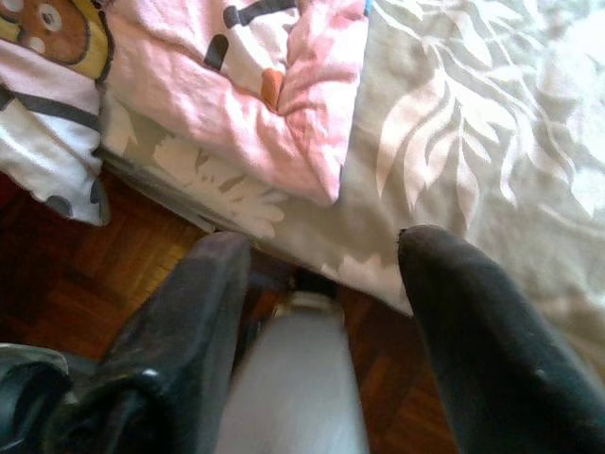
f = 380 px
<question>How far into the scene is the spot at x=283, y=169, counting from the camera? Give it in metres.</question>
<answer>0.219 m</answer>
<question>Work out how far the spot at x=389, y=410 is from the camera's viewpoint. Give it in metres.</question>
<answer>0.626 m</answer>
<question>In this picture, how far from the camera is the spot at x=554, y=307? Give it in metres.</question>
<answer>0.248 m</answer>
<question>Need the closer of the spot at x=401, y=427 and the spot at x=46, y=111 to the camera.</question>
<answer>The spot at x=46, y=111</answer>
<question>What's the distance between the spot at x=283, y=169 and the spot at x=389, y=410? Give it in metres.</question>
<answer>0.556 m</answer>
<question>How far away from the viewer does the spot at x=298, y=82 sit? Give it in metres.</question>
<answer>0.213 m</answer>
